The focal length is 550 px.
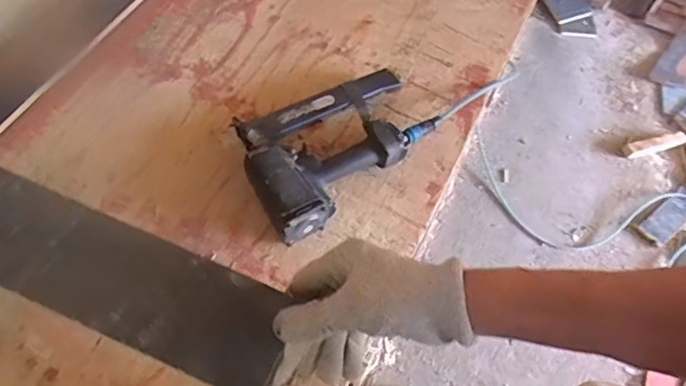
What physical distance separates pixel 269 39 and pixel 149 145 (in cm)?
31.5

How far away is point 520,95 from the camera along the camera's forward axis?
6.246 ft

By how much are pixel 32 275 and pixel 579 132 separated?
1.859 metres

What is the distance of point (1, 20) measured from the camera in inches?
39.42

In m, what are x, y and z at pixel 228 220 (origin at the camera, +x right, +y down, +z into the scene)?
(-0.176, 0.041, 0.845)

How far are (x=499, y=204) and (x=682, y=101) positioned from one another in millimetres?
953

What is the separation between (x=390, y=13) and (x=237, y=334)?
2.818 ft

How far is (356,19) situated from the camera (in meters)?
1.084

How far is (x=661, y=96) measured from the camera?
6.782 ft

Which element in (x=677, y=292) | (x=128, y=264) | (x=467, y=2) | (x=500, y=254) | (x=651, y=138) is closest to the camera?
(x=677, y=292)

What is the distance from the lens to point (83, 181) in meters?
0.857

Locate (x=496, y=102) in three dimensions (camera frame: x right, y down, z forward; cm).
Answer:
(52.5, -31.0, 188.0)

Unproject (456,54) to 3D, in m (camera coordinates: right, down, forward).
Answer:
(0.224, -0.273, 1.083)

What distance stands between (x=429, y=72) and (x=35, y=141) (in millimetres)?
698

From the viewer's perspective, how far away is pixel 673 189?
1832mm

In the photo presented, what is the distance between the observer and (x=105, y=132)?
3.013ft

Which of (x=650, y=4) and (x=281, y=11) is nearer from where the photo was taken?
(x=281, y=11)

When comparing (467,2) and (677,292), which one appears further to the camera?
(467,2)

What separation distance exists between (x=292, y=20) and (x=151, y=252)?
76.2 centimetres

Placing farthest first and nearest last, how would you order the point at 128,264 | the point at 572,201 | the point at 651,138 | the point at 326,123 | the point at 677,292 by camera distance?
the point at 651,138 > the point at 572,201 > the point at 326,123 > the point at 128,264 > the point at 677,292

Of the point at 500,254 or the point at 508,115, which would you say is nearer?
the point at 500,254

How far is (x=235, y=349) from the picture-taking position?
0.393m

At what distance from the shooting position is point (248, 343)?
0.396 m
